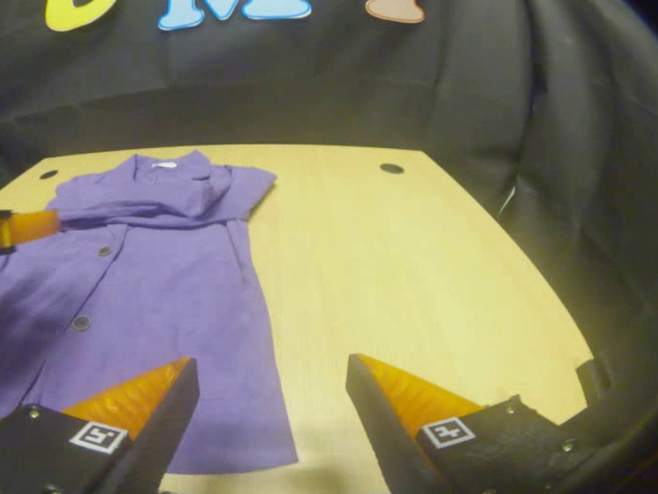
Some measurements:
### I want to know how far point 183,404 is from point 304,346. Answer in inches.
About 6.4 in

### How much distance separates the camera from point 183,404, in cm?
About 10.6 cm

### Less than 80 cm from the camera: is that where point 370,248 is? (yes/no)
Yes

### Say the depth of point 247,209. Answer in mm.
About 398 mm

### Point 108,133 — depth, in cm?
About 59.2 cm

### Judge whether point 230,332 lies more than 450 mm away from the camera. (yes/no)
No

